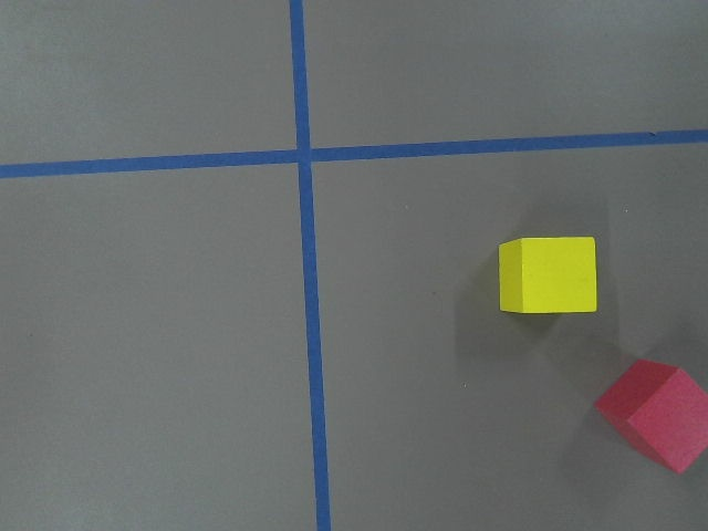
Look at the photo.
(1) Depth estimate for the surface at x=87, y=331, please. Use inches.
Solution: Estimated at 14.8 inches.
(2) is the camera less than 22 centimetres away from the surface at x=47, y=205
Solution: no
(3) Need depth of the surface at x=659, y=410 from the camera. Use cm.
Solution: Its depth is about 33.2 centimetres.
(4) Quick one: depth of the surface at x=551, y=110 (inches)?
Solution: The depth is 15.3 inches.
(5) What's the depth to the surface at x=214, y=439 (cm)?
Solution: Depth: 37.4 centimetres.
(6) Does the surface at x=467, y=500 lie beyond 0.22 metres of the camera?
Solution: yes
